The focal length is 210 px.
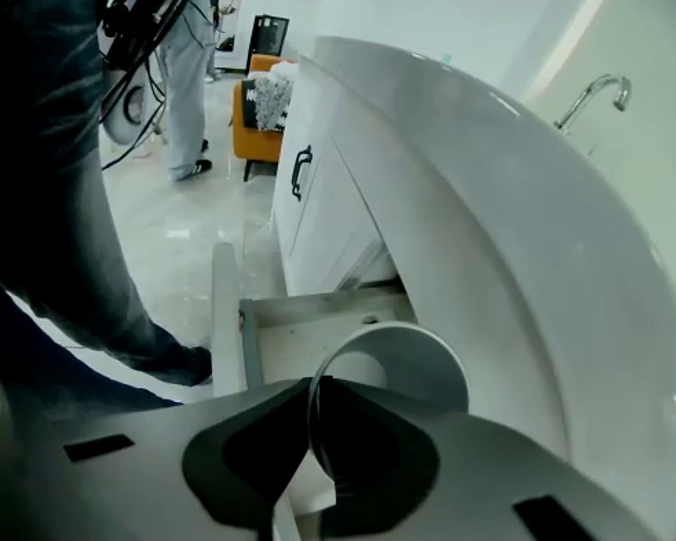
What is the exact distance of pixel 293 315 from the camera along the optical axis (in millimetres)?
233

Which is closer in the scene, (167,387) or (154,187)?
(167,387)

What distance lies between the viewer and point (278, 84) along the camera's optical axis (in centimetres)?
70.1

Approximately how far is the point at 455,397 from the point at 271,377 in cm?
19.2

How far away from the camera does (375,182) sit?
20.6 centimetres

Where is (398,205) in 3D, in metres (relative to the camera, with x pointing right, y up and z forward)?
(0.055, 0.058, 0.178)

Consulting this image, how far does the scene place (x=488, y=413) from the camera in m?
0.098

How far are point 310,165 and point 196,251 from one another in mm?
694

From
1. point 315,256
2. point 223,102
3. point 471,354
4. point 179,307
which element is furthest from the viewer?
point 223,102

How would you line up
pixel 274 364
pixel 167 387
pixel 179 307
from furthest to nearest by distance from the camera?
pixel 179 307, pixel 167 387, pixel 274 364

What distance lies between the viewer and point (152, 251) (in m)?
0.703

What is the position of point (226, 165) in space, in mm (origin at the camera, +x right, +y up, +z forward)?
(-682, 655, 1080)

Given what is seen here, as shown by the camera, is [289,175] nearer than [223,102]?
Yes

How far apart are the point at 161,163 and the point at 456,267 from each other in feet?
5.227

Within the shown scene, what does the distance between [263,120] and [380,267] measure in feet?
3.177

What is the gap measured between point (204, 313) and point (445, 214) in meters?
0.819

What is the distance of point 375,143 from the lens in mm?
197

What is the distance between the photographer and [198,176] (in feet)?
3.198

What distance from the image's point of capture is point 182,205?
2.801 feet

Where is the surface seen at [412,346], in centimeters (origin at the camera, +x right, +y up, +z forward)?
(4.5, -4.5, 11.7)

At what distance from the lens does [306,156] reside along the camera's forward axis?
402mm

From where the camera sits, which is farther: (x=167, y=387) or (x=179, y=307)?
(x=179, y=307)

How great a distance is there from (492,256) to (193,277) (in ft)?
3.016
